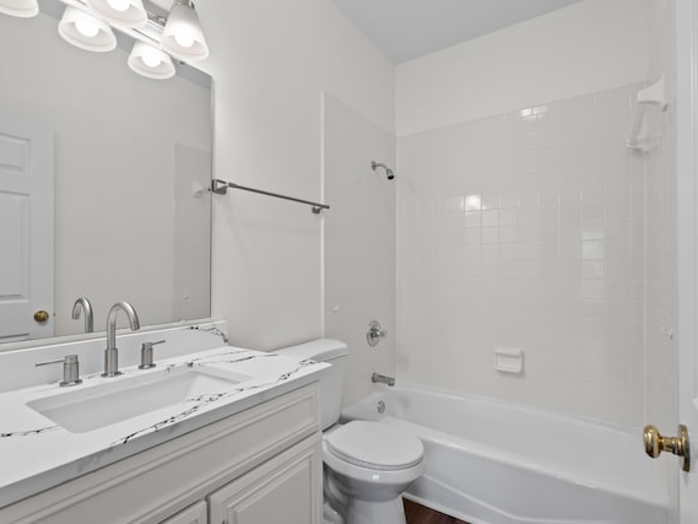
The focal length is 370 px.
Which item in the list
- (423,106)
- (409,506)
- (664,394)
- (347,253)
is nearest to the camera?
(664,394)

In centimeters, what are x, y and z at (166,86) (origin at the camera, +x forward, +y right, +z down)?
(130, -65, -62)

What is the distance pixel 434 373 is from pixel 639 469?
1.14 metres

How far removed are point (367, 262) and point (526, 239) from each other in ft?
3.20

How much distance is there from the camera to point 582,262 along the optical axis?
81.0 inches

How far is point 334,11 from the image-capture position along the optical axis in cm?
210

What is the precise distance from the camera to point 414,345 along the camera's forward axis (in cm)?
261

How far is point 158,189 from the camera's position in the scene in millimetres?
1284

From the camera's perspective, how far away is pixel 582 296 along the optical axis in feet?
6.75

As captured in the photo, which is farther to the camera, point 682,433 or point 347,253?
point 347,253

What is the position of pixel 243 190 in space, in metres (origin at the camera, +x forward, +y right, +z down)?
(1.58, -0.45, -0.30)

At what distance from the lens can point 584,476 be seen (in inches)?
57.8

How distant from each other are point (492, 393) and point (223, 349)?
5.67ft

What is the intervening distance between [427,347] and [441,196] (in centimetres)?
104

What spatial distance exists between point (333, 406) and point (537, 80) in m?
2.17

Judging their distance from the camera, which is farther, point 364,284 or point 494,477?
point 364,284

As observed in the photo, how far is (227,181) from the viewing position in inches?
59.2

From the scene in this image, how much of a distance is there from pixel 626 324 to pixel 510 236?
29.5 inches

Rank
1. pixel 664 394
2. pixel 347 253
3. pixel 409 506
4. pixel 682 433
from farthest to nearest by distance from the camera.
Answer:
pixel 347 253 → pixel 409 506 → pixel 664 394 → pixel 682 433

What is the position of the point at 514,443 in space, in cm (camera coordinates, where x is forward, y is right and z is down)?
(213, 96, 105)

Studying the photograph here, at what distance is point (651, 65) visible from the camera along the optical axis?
1.70 meters

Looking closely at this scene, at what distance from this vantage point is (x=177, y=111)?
1339mm

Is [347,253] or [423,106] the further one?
[423,106]
